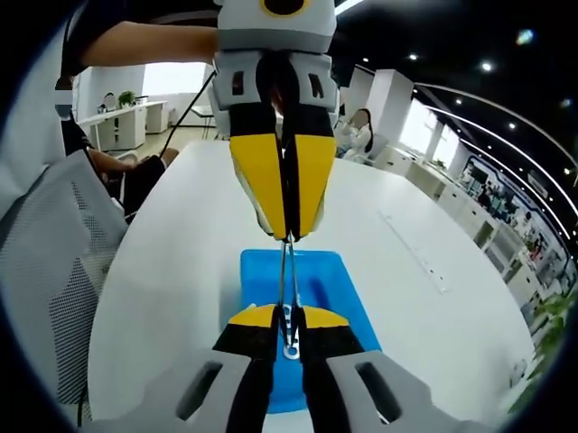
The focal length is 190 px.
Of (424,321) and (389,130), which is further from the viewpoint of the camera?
(389,130)

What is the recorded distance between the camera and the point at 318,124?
0.087 m

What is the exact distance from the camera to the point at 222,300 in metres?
0.200

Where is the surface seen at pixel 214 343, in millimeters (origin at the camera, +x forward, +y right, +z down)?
(156, -78, 126)

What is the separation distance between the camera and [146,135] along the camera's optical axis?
2872mm

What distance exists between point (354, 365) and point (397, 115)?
474.2cm

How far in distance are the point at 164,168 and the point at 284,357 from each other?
0.864 metres

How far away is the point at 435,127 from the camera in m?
3.872

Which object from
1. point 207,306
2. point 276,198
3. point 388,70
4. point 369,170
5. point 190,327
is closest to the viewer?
point 276,198

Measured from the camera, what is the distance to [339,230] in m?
0.376

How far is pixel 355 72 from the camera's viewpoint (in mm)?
3333

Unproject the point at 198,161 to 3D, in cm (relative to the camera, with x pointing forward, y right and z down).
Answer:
(49.4, -27.0, -17.6)

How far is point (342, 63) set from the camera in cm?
135.6

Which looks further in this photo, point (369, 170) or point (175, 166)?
point (369, 170)

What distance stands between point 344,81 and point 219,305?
199.0cm

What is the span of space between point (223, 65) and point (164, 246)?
0.247 metres

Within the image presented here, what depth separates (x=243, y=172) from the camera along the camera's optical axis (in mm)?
77

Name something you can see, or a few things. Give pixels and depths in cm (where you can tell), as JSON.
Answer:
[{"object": "tweezers", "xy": [283, 271]}, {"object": "blue container", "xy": [321, 270], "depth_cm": 24.5}]
